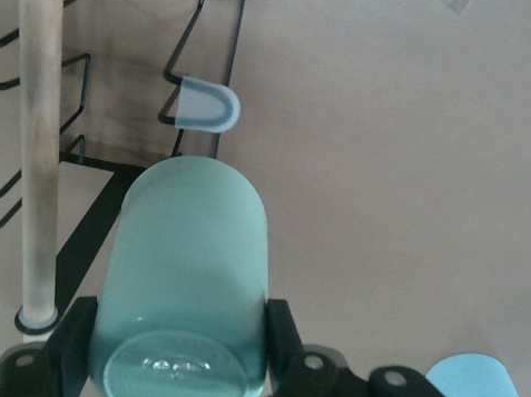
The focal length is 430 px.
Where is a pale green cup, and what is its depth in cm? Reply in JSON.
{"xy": [177, 349], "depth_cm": 12.6}
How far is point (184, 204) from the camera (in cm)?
16.7
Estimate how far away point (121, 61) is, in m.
0.315
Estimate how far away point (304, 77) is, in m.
0.309
